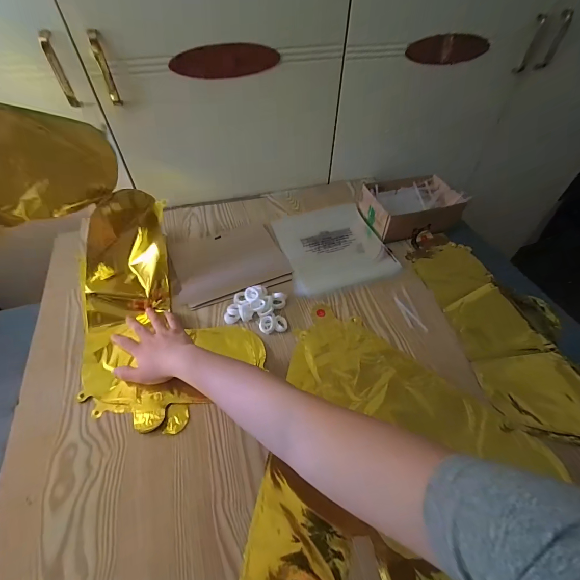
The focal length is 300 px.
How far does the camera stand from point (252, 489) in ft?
1.201

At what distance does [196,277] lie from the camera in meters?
0.687

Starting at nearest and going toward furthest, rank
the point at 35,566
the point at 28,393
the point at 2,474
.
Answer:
the point at 35,566
the point at 2,474
the point at 28,393

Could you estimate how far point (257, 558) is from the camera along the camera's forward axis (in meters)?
0.327

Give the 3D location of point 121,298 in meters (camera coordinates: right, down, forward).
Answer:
(-0.282, 0.015, 0.509)

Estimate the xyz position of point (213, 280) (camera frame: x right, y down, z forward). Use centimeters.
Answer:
(-17.5, -2.3, 69.4)

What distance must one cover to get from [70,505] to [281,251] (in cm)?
49.1

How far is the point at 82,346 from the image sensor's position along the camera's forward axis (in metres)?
0.482

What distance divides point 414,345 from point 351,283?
15.8 cm

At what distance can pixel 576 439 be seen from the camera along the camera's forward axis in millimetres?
415

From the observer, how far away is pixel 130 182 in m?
0.639

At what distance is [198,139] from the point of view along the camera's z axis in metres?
0.686

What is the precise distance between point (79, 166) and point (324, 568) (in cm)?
57.0

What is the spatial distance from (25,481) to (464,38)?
3.536 feet

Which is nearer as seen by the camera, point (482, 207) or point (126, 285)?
point (126, 285)

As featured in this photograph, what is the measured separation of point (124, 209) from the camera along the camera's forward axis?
1.614 ft

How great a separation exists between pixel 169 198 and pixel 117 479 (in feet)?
1.835

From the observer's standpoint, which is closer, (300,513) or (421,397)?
(300,513)

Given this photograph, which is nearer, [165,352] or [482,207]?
[165,352]

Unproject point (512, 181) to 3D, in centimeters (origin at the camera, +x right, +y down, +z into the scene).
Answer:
(54.9, -26.7, 75.3)

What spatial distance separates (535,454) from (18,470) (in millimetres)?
656

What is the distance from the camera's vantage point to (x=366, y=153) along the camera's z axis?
1.170m

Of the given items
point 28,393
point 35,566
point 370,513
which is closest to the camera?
point 370,513
